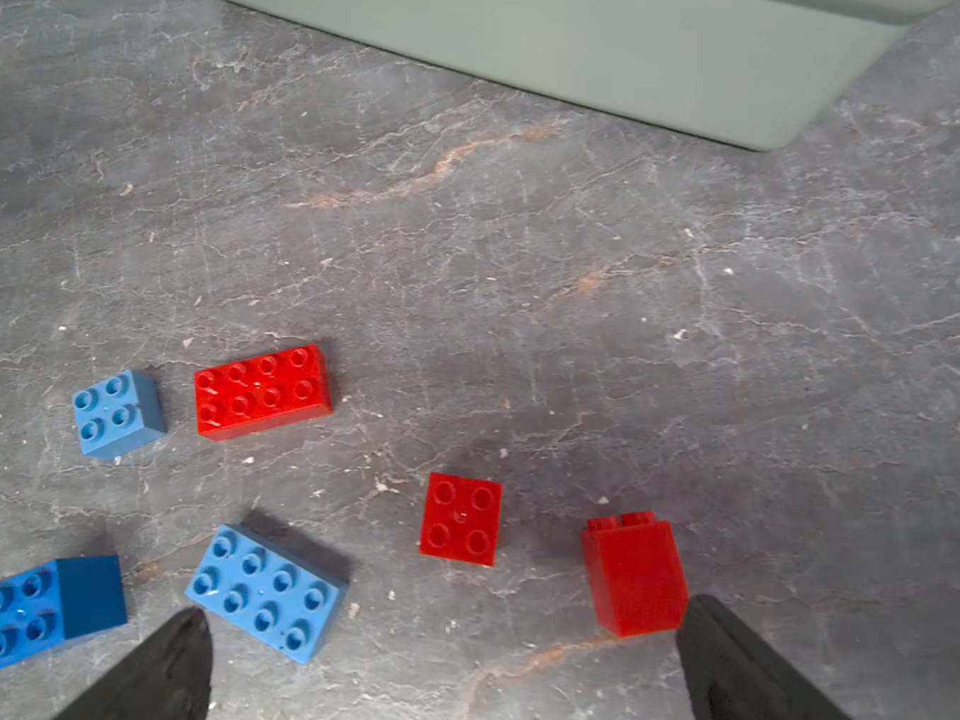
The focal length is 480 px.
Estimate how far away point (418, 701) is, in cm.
21.6
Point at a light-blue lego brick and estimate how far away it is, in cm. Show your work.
Location: (252, 584)
Endpoints: (203, 557), (328, 627)
Size in pixels = sqrt((328 - 203)^2 + (627 - 557)^2) = 143 px
True size ≈ 6.6 cm
Depth = focal length * true size / size in pixels = 480 * 6.6 / 143 = 22.2 cm
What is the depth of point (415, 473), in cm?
24.5
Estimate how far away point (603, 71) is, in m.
0.274
